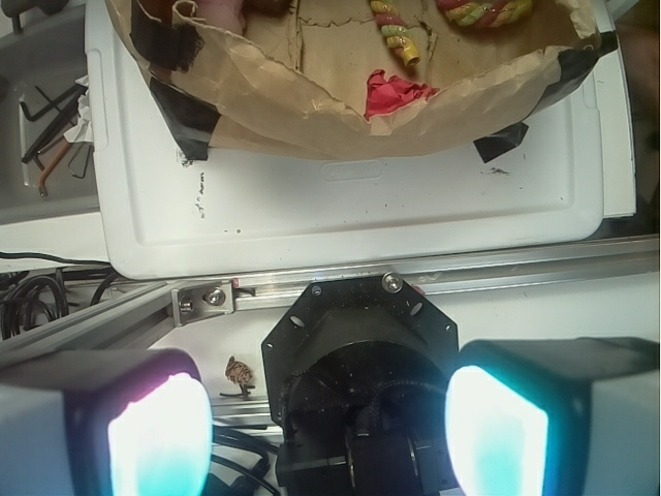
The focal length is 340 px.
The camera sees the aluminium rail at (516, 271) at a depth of 27.4 centimetres.
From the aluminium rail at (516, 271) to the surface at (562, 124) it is 12.5 centimetres.
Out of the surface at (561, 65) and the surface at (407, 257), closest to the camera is the surface at (561, 65).
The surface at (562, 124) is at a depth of 26.2 centimetres.
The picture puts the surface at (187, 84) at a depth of 16.5 centimetres.
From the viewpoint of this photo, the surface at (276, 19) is 25.5 centimetres away.
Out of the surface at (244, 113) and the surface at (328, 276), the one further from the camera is the surface at (328, 276).
